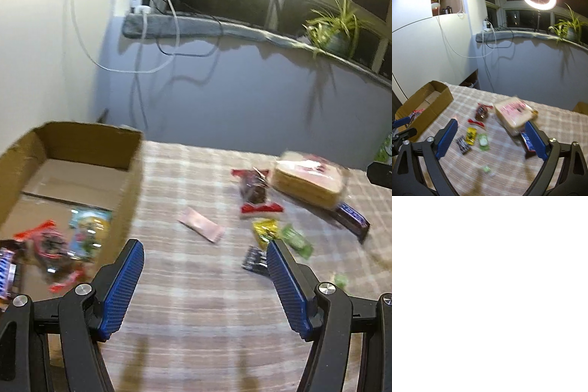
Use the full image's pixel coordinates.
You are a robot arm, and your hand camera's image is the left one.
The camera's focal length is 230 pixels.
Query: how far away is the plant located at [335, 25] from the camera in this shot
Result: In camera coordinates, the plant located at [335, 25] has a depth of 0.499 m.
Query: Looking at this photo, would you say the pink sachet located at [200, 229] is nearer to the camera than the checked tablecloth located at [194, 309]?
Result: no
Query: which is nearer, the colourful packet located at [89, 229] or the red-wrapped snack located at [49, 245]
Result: Between the colourful packet located at [89, 229] and the red-wrapped snack located at [49, 245], the one more in the foreground is the red-wrapped snack.
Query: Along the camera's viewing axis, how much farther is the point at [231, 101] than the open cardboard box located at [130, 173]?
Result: Along the optical axis, the point at [231, 101] is offset behind the open cardboard box located at [130, 173] by 0.495 m.
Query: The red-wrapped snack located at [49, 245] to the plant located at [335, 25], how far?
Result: The vector from the red-wrapped snack located at [49, 245] to the plant located at [335, 25] has a length of 0.884 m.
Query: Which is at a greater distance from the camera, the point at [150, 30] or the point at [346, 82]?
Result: Ranking the point at [150, 30] and the point at [346, 82] by depth, the farther comes out as the point at [346, 82].
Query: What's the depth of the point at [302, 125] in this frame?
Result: Seen from the camera, the point at [302, 125] lies at a depth of 0.756 m.
